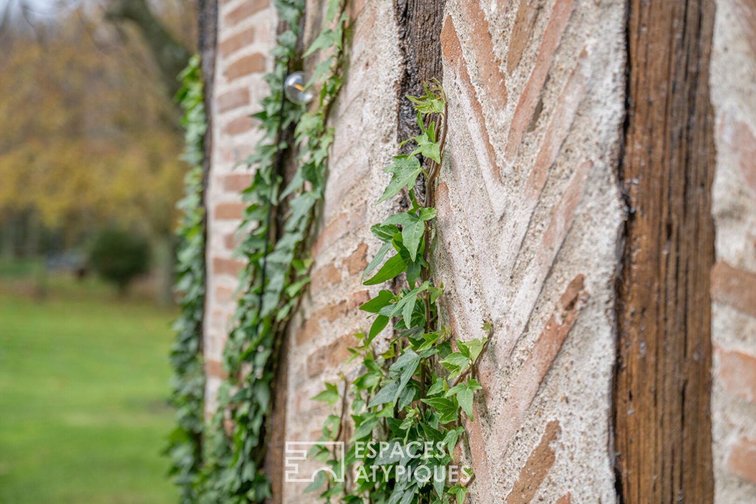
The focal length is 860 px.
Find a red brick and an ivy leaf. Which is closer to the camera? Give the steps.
Red brick: at (542, 261), depth ≈ 66.3 cm
Ivy leaf: at (406, 368), depth ≈ 75.6 cm
Comparison: 66.3 < 75.6
Answer: red brick
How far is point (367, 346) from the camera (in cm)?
82.0
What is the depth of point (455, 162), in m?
0.744
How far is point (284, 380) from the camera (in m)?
1.021
